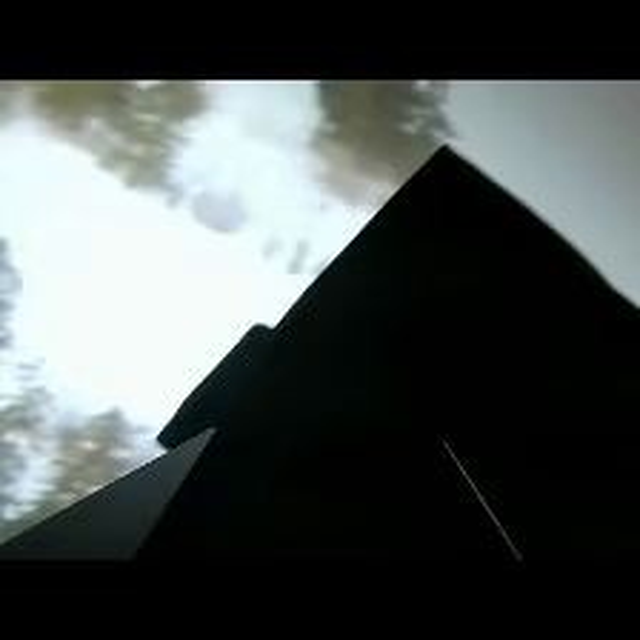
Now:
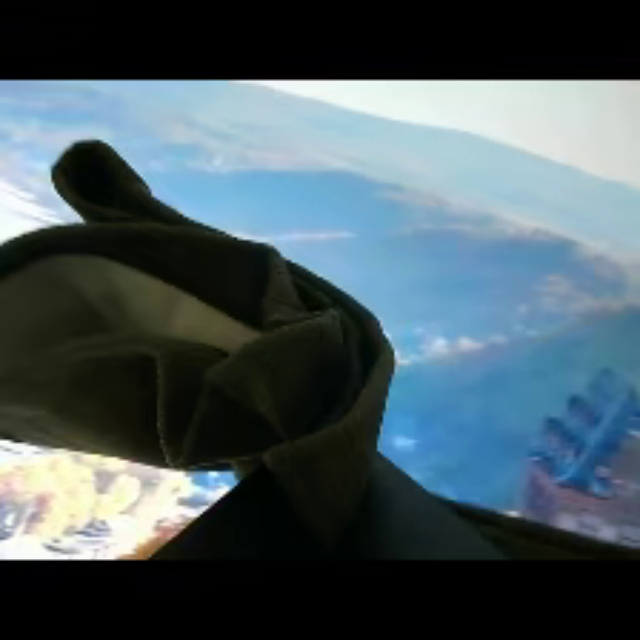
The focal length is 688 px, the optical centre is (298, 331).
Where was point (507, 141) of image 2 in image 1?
out of view
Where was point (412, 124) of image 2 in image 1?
out of view
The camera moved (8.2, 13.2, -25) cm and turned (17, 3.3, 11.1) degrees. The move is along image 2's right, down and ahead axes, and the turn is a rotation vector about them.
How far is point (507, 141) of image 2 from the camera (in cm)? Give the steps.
Same point in image 1: out of view, so can't triangulate
Depth ≈ 62.7 cm
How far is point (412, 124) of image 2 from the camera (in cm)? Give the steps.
Same point in image 1: out of view, so can't triangulate
Depth ≈ 62.7 cm
